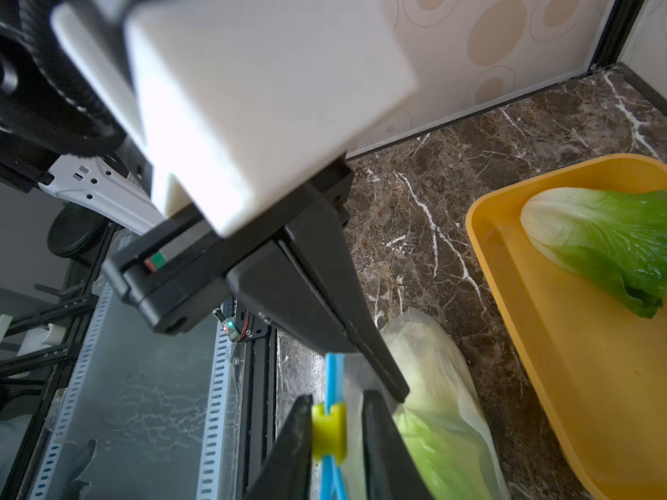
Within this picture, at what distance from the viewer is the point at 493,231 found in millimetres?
447

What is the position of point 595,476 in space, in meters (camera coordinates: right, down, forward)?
(0.279, 0.225, 0.294)

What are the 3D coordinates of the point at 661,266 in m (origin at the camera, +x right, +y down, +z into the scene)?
(0.333, 0.016, 0.279)

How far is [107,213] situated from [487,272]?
501 mm

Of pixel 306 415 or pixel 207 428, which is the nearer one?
pixel 306 415

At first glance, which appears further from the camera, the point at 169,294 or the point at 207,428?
the point at 207,428

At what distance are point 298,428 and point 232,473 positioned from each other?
459mm

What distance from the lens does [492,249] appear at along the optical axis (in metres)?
0.440

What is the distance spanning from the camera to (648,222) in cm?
29.5

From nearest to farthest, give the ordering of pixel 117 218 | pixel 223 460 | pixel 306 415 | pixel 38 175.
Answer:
pixel 306 415 < pixel 38 175 < pixel 117 218 < pixel 223 460

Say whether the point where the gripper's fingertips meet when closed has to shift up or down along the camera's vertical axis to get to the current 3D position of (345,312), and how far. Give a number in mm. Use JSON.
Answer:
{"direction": "up", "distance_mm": 28}

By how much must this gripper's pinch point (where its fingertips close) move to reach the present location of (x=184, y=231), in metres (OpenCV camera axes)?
(-0.053, -0.056, 0.001)

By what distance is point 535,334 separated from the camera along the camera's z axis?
36.9cm

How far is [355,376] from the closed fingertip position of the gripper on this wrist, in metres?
0.013

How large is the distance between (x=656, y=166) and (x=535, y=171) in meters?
0.147

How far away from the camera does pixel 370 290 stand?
483mm

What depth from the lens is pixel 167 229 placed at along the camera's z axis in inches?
3.83

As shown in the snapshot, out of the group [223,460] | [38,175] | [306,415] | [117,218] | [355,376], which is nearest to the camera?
[306,415]

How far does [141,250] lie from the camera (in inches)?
3.67

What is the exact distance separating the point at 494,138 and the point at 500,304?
34.5 cm

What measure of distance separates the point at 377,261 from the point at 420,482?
0.448 metres

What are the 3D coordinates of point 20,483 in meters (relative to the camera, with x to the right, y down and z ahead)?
(-0.602, 0.420, 0.547)

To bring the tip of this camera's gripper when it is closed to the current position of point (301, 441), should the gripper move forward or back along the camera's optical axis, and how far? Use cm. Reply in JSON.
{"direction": "back", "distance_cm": 2.4}

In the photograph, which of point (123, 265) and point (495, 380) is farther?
point (495, 380)

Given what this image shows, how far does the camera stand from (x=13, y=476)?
1.839ft

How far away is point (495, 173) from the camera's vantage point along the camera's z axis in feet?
1.647

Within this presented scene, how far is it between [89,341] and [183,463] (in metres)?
0.402
